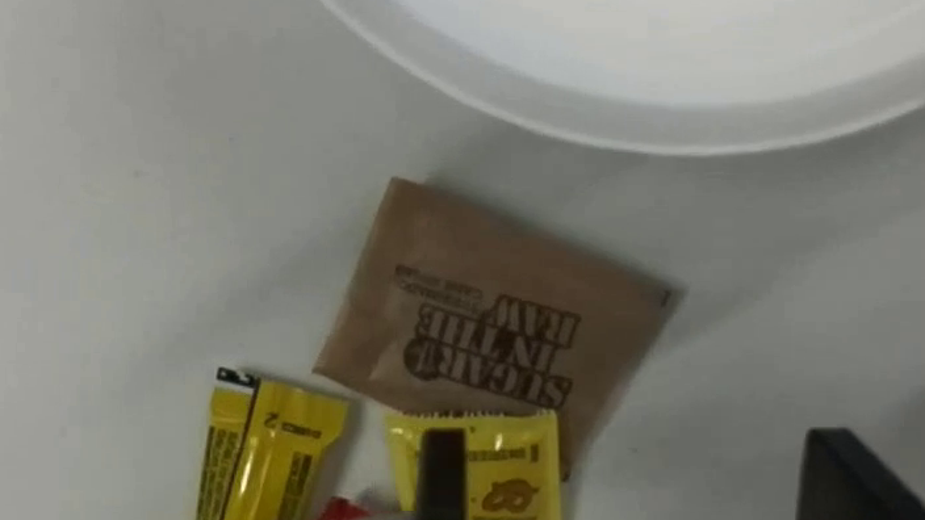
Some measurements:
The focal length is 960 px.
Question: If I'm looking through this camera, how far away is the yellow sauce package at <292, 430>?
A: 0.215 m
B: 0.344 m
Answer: A: 0.215 m

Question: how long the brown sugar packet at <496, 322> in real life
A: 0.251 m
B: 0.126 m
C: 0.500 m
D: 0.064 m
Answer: D: 0.064 m

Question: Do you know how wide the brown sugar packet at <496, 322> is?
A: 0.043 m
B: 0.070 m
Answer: A: 0.043 m

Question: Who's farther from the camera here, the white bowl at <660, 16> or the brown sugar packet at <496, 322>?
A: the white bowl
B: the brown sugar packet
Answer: B: the brown sugar packet

